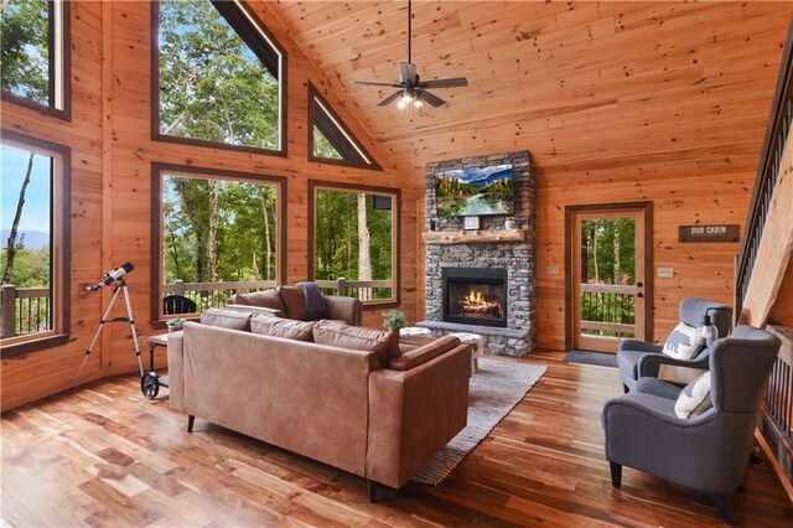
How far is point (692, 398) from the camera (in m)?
2.287
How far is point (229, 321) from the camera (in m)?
3.057
